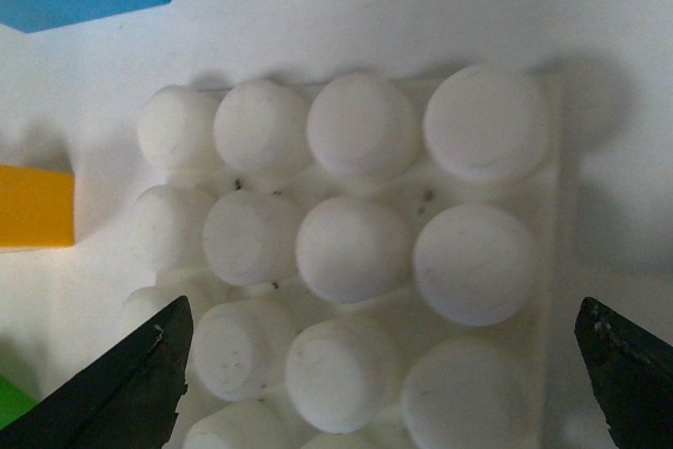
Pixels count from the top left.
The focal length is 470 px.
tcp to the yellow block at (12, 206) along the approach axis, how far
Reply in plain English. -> The gripper's remaining advance to be level with the yellow block at (12, 206) is 3.2 in.
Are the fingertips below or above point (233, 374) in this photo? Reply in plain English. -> In the photo, the fingertips are above point (233, 374).
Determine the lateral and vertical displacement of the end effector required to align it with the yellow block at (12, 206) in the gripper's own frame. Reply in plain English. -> The in-plane displacement from the gripper axis to the yellow block at (12, 206) amounts to 5.3 in to the left and 0.9 in down.
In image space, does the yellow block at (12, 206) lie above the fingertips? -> Yes.
